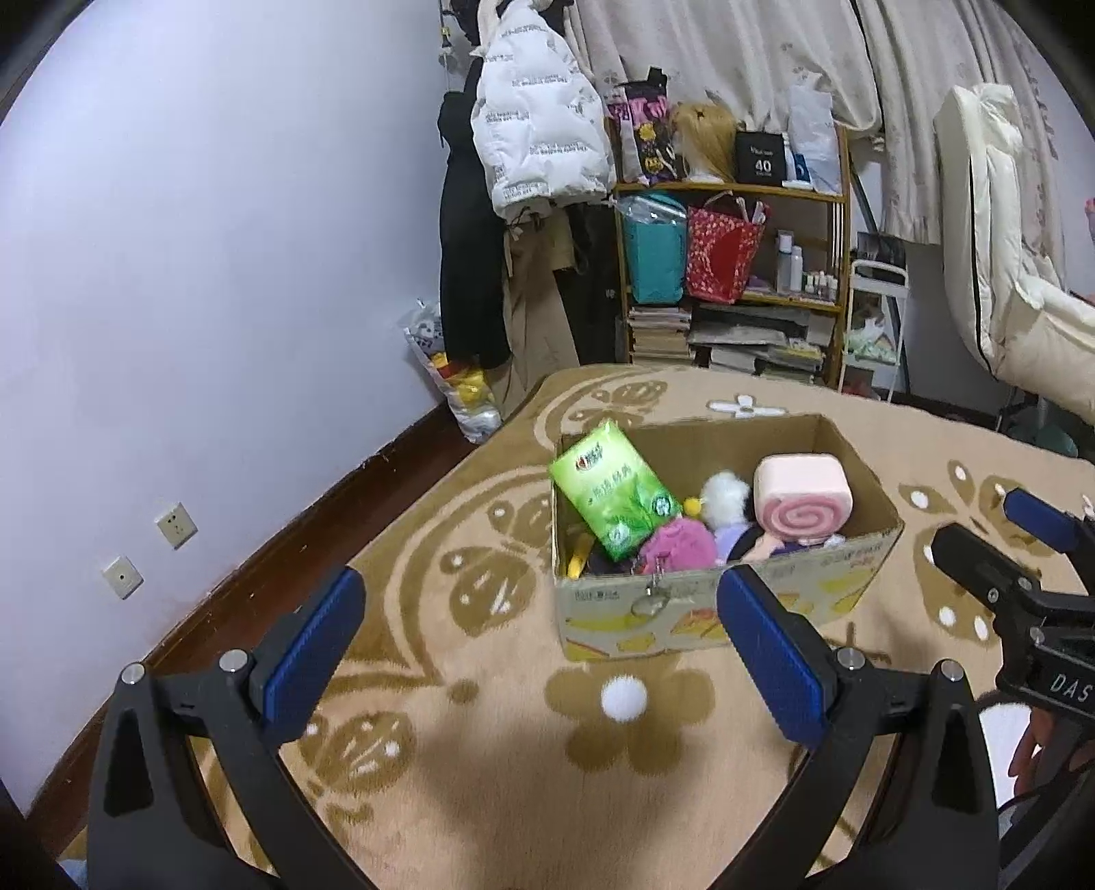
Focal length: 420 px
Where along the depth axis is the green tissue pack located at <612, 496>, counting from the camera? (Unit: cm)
25.6
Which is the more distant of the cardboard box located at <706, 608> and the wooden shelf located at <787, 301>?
wooden shelf
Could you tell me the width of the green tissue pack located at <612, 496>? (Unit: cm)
7.5
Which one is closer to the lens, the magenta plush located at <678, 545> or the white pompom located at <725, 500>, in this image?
magenta plush
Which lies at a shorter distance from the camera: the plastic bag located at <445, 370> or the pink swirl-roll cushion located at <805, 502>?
pink swirl-roll cushion
